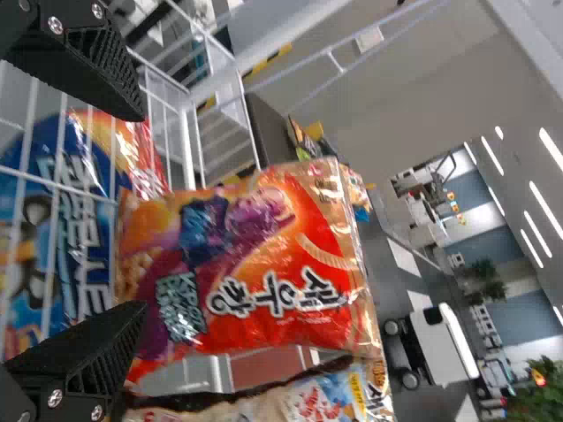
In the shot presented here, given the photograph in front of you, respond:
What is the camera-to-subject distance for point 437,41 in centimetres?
143.3

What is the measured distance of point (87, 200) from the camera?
0.339 m

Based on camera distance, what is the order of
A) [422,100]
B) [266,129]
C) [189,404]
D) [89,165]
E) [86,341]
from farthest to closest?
[422,100] > [266,129] > [89,165] > [189,404] > [86,341]

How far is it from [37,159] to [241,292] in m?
0.265

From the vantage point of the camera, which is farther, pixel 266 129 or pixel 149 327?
pixel 266 129

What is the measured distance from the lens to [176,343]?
246 millimetres

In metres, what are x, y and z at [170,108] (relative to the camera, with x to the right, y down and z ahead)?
(-0.148, -0.137, 0.463)

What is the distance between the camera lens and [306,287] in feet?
0.795

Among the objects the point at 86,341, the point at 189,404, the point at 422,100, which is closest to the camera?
the point at 86,341

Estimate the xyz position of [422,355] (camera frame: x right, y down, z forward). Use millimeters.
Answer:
(1383, 1422, 3398)

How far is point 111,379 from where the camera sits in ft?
0.435

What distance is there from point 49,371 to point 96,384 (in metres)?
0.020

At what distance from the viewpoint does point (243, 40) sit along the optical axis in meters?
2.136

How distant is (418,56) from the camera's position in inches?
57.94

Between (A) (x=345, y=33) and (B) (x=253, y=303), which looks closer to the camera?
(B) (x=253, y=303)

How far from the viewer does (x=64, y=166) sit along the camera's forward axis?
34.5 cm

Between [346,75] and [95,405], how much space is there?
5.411 ft

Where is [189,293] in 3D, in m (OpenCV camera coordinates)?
(-0.064, 0.057, 0.244)

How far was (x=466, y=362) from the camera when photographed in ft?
10.328

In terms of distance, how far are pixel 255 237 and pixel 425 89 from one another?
1.558 m

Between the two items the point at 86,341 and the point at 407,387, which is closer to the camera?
the point at 86,341

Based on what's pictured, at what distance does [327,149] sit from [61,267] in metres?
1.358

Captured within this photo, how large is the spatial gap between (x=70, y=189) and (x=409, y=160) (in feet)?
6.103
